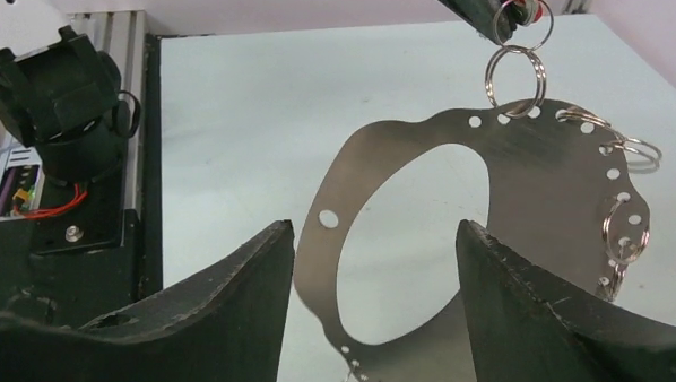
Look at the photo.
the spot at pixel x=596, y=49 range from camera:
722 millimeters.
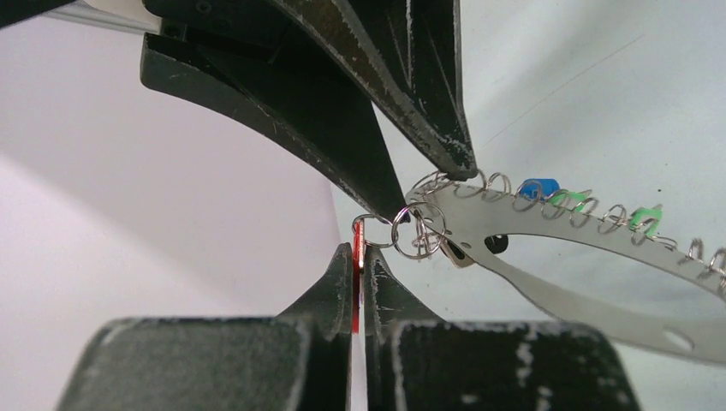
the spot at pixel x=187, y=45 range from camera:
140 millimeters.
